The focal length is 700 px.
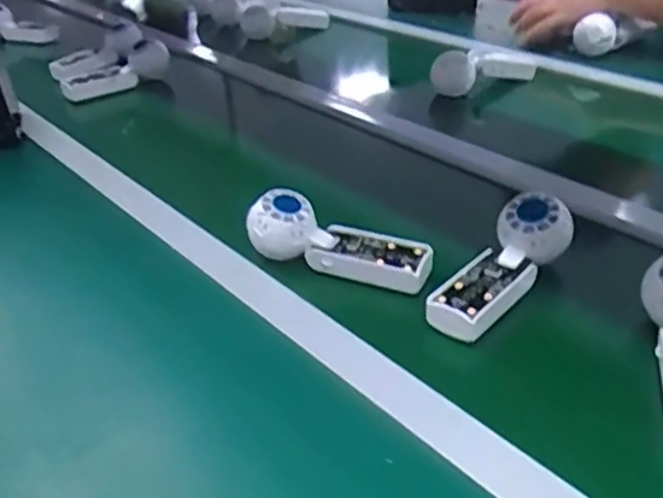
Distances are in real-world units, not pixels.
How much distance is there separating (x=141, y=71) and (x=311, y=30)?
437 millimetres

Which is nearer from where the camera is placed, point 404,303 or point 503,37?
point 404,303

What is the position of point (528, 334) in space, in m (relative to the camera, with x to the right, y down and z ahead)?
(0.171, 0.074, 0.607)

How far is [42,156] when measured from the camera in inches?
28.62

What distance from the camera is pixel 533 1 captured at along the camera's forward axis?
1.161 metres

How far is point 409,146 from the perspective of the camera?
62.48 inches

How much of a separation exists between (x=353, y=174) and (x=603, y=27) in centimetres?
69.1

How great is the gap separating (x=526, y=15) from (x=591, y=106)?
191 millimetres

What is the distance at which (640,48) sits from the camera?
122.9cm

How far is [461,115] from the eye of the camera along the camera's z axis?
3.414 ft

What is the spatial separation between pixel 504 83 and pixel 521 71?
3.3 cm

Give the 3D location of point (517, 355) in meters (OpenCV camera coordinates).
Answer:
(0.161, 0.092, 0.605)

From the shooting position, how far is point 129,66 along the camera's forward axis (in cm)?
108.9

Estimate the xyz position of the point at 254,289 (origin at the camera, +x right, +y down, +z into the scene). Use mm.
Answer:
(-64, 34, 582)

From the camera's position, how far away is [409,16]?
4.623 ft

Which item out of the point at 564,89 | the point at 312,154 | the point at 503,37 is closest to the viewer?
the point at 564,89

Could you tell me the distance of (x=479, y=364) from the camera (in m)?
0.601

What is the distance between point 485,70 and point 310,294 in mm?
535

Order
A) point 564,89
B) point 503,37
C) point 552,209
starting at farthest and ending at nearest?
1. point 503,37
2. point 564,89
3. point 552,209

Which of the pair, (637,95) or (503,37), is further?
(503,37)

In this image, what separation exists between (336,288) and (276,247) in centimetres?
6.7

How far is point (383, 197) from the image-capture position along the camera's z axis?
1672 mm

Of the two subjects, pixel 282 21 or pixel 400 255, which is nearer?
pixel 400 255
